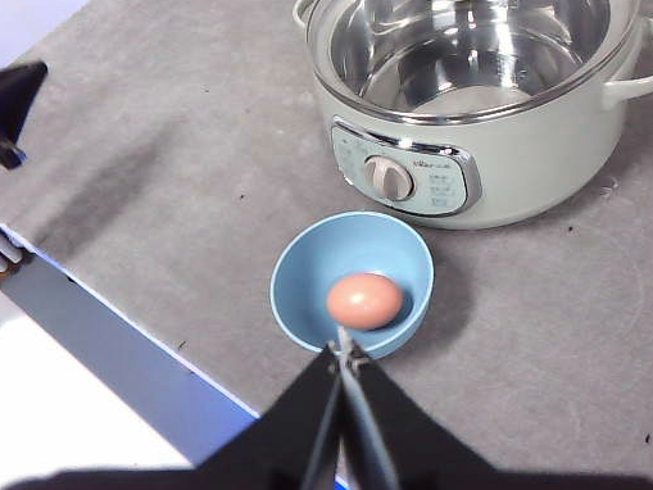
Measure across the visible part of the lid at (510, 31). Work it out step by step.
Physical size ≈ 23.2 cm
Endpoints: (308, 31), (629, 31)
Size in the image = 629 - 308 = 321 px
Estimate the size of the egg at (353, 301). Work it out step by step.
Physical size ≈ 5.8 cm
Endpoints: (326, 301), (402, 301)
Size in the image = 402 - 326 = 76 px
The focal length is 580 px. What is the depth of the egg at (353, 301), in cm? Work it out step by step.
Distance from the camera = focal length × physical size / size in the image = 580 × 5.8 / 76 = 44.3 cm
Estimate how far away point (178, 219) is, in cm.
56.2
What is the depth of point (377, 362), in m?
0.43
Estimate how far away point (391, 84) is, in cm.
52.8
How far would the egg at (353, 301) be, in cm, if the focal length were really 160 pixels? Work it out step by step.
Distance from the camera = focal length × physical size / size in the image = 160 × 5.8 / 76 = 12.2 cm
